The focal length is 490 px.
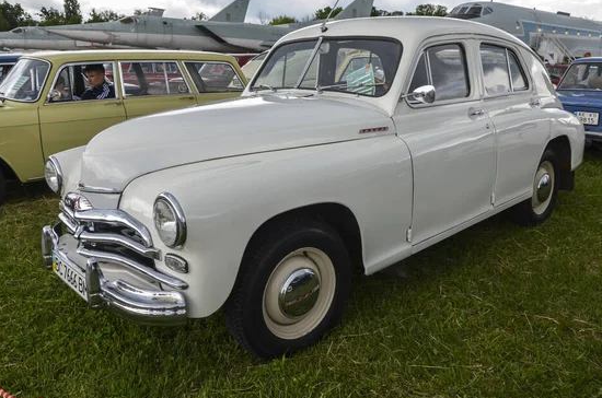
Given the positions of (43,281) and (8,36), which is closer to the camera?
(43,281)

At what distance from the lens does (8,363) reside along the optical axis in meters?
2.63

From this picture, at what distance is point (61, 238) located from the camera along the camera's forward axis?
2823 mm

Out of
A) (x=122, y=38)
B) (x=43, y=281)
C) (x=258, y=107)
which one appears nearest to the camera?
(x=258, y=107)

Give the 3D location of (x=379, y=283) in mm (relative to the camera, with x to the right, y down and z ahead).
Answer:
(548, 593, 3416)

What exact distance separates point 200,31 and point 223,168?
27.4 meters

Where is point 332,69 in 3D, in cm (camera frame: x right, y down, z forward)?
(21, -89, 334)

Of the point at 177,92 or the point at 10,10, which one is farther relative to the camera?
the point at 10,10

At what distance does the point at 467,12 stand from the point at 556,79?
12.5 m

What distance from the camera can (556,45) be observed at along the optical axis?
76.7 feet

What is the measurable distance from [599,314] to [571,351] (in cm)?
53

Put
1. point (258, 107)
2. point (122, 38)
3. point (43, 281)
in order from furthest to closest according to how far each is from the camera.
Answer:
point (122, 38) → point (43, 281) → point (258, 107)

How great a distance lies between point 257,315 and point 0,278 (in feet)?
7.54

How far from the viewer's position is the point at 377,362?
2569 mm

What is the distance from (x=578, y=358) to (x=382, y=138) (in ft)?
5.19

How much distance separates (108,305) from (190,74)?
442cm

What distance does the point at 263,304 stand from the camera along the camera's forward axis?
7.80ft

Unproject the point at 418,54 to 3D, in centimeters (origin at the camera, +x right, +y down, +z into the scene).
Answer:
(75, -92, 309)

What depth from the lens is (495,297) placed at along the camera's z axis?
10.6 feet

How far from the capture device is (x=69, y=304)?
3193 millimetres

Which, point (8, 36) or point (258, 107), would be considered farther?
point (8, 36)

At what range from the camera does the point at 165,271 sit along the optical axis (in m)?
2.19

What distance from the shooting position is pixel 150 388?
7.92ft
